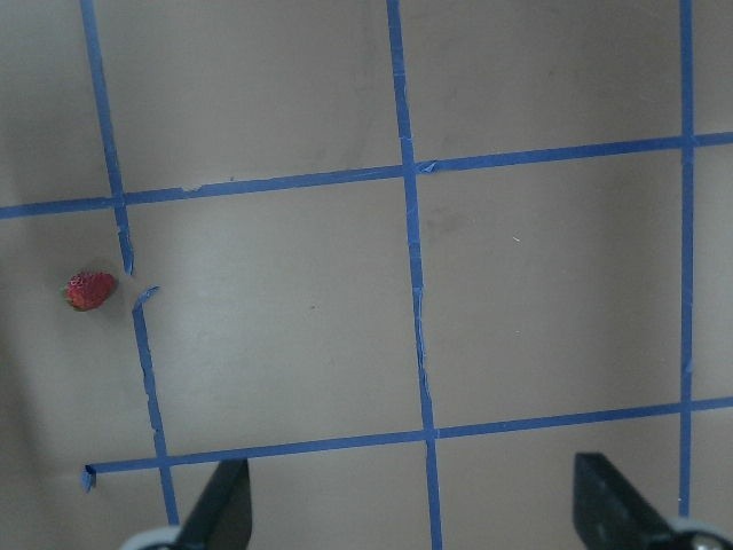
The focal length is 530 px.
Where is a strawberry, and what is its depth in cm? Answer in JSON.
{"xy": [87, 289], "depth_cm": 43.3}
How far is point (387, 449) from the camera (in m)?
0.488
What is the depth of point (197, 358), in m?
0.469
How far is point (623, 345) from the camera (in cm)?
47.6
